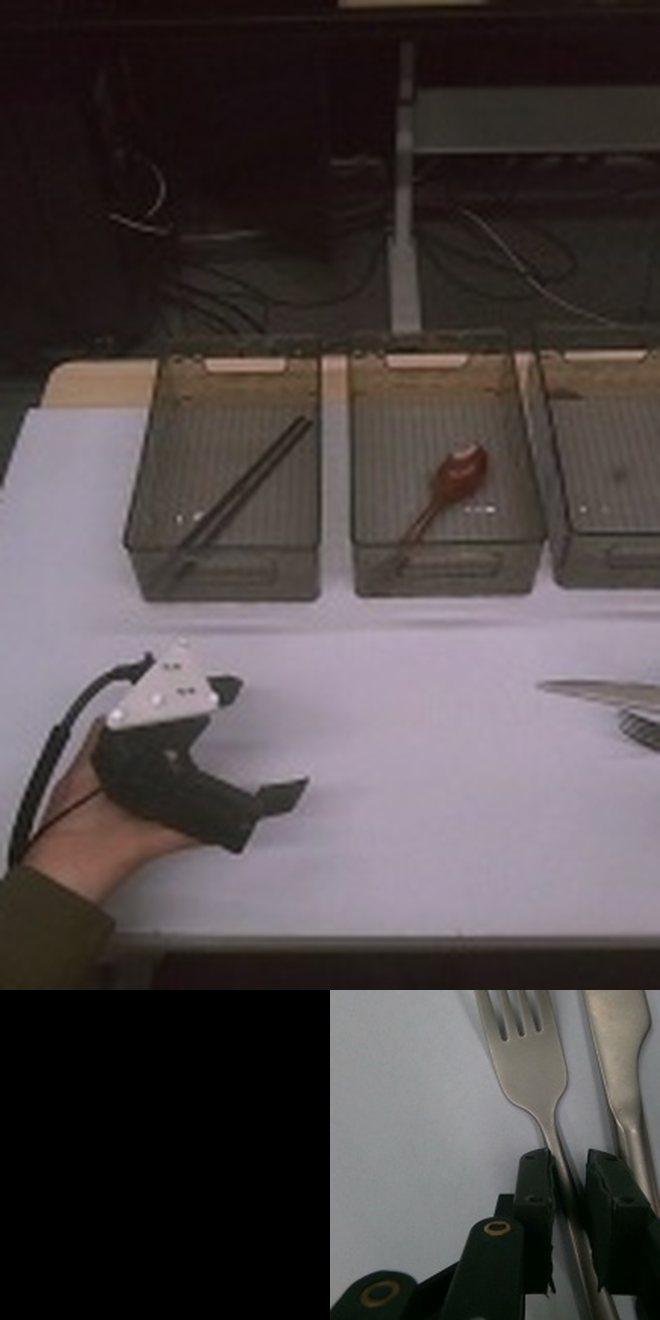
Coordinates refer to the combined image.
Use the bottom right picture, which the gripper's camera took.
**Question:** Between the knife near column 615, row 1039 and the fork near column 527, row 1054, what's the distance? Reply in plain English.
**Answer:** Measured in 3D, the distance from the knife near column 615, row 1039 to the fork near column 527, row 1054 is 33 millimetres.

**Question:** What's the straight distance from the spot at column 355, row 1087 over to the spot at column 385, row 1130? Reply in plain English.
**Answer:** Going straight from the spot at column 355, row 1087 to the spot at column 385, row 1130 covers 18 millimetres.

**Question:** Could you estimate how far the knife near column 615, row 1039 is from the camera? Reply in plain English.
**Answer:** The range from the camera to the knife near column 615, row 1039 is 107 millimetres.

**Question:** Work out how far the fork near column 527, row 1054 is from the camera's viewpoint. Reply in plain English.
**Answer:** Seen from the camera, the fork near column 527, row 1054 lies at a depth of 100 millimetres.

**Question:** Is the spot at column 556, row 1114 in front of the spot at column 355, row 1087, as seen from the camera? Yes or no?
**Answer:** yes

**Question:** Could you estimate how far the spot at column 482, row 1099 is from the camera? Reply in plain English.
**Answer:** Looking through the camera, the spot at column 482, row 1099 is about 112 millimetres away.

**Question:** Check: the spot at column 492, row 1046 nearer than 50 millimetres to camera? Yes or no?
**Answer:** no

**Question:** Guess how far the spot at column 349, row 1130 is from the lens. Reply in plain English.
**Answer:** Looking through the camera, the spot at column 349, row 1130 is about 115 millimetres away.

